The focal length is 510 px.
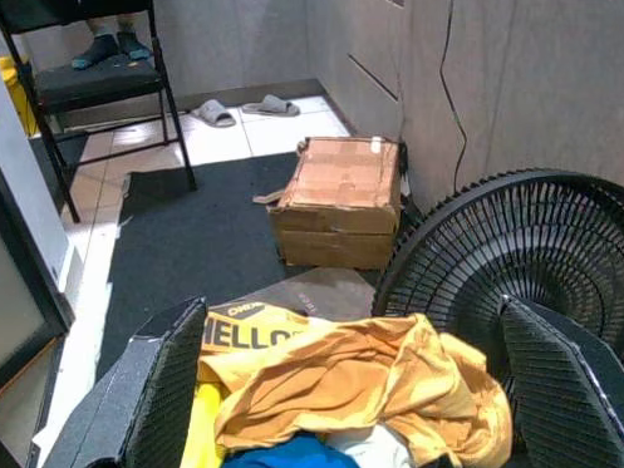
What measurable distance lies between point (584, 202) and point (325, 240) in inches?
29.38

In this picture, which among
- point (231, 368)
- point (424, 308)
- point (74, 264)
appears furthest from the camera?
point (74, 264)

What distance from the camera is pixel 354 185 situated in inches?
48.99

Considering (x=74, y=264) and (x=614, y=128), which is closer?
(x=614, y=128)

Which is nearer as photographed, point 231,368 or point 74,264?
point 231,368

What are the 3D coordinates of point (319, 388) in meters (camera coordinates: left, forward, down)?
(-0.006, 0.379, 0.115)

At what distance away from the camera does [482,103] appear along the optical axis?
1.002m

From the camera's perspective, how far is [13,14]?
1281 mm

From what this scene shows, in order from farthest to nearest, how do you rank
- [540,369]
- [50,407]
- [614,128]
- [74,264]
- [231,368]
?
[74,264] → [50,407] → [614,128] → [231,368] → [540,369]

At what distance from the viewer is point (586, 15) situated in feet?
2.351

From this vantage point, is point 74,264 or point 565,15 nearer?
point 565,15

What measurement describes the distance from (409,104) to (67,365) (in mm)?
1013

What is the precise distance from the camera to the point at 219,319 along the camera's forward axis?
40.2cm

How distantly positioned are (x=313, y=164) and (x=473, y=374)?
99.2 cm

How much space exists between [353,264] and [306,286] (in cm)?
12.9

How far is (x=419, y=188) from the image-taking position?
1.333 metres

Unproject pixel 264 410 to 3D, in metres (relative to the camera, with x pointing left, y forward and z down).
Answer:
(0.033, 0.356, 0.125)

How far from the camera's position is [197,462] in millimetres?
346

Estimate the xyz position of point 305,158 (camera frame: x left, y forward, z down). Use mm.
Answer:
(16, 1365, -197)

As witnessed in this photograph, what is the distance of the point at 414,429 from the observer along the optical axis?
36.4 cm

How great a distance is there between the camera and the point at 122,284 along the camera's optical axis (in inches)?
50.21

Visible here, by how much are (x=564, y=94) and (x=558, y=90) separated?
0.58 inches

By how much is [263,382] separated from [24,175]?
94.2 cm
